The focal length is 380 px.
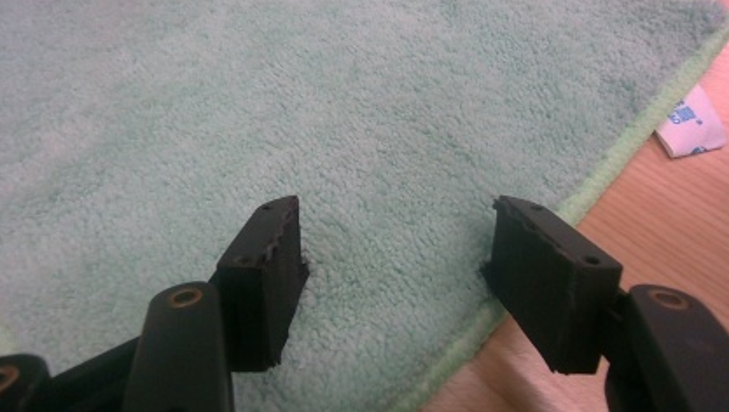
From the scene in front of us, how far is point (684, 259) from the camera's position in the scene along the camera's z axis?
0.109 metres

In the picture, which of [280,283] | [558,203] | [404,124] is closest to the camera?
[280,283]

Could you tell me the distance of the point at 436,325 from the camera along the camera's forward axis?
0.293 feet

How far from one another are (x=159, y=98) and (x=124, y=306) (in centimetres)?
7.9

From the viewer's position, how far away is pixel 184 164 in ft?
0.401

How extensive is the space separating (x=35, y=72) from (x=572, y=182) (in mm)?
196

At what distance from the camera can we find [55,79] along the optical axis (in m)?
0.145

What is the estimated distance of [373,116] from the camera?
126 mm

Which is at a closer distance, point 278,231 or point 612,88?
point 278,231

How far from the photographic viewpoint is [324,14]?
15.7 centimetres

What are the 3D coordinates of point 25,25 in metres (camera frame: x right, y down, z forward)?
(-0.145, -0.077, 0.161)

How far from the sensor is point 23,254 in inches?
4.07

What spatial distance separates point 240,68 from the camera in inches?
5.67

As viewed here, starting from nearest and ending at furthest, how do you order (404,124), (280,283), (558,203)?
(280,283), (558,203), (404,124)

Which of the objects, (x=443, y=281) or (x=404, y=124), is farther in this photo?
(x=404, y=124)

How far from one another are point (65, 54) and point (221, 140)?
0.286 feet

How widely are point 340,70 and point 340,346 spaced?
9.8 cm

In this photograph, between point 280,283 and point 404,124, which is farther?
point 404,124

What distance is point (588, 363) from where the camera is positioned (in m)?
0.069

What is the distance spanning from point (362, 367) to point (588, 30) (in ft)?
0.481

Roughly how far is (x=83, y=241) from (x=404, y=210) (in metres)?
0.091

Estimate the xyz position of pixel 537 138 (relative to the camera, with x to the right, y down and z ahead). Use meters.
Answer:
(0.052, -0.020, 0.114)

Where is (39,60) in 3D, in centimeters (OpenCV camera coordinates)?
(-13.0, -5.8, 15.1)
